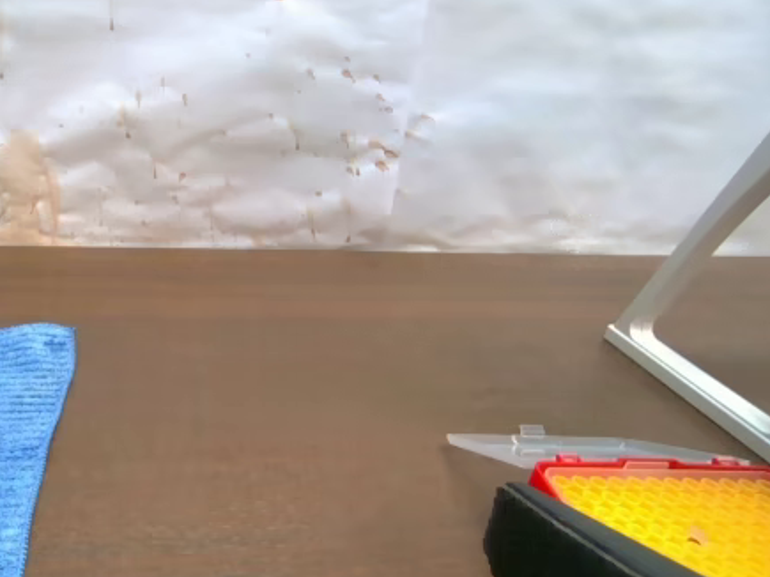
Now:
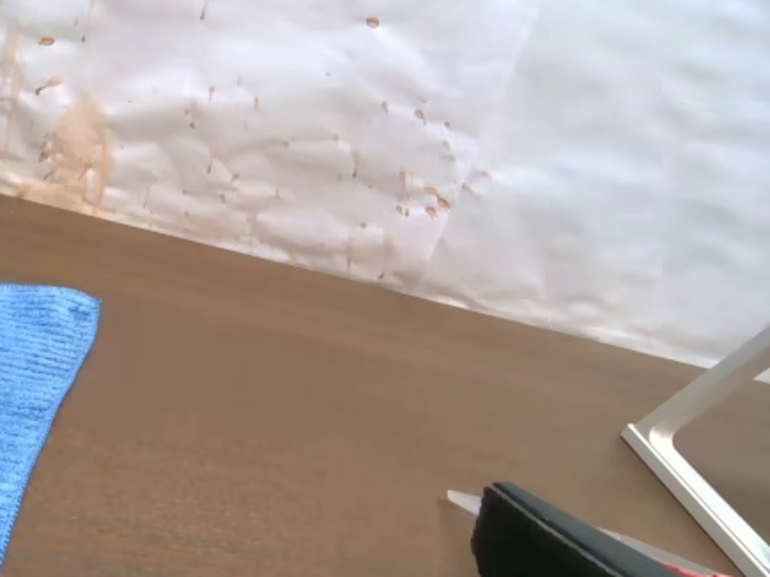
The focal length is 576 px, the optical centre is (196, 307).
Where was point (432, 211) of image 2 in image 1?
[382, 165]
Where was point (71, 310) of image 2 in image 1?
[47, 344]
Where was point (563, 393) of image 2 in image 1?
[547, 313]
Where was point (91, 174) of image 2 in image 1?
[41, 205]
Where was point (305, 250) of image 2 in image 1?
[268, 231]
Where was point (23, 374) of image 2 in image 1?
[10, 417]
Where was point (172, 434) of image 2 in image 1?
[167, 442]
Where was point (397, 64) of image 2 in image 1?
[313, 30]
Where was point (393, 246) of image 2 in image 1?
[353, 208]
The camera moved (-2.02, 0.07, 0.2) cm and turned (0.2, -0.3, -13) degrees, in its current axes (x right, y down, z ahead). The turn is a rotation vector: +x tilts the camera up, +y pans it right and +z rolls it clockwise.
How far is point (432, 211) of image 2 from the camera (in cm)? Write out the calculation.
Same point in image 1: (382, 165)
Lens distortion: small
With the camera's turn undone = (382, 165) rotated by (-0.2, 0.3, 13) degrees = (412, 213)
Parallax in x = 412 − 432 = -20 px
Pixels from centre = 412 − 196 = 216 px
Depth = (focal length × move right − pixels from centre × move ahead) ÷ parallax = (576 × (-2.02) − 216 × 0.2) ÷ (-20) = (-1163.52 − 43.2) ÷ (-20) = -1206.72 ÷ (-20) = 60.3 cm
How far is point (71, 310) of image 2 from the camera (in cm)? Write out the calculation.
Same point in image 1: (47, 344)
Lens distortion: small
With the camera's turn undone = (47, 344) rotated by (-0.2, 0.3, 13) degrees = (45, 312)
Parallax in x = 45 − 71 = -26 px
Pixels from centre = 45 − 196 = -151 px
Depth = (focal length × move right − pixels from centre × move ahead) ÷ parallax = (576 × (-2.02) − (-151) × 0.2) ÷ (-26) = (-1163.52 − (-30.2)) ÷ (-26) = -1133.32 ÷ (-26) = 43.6 cm
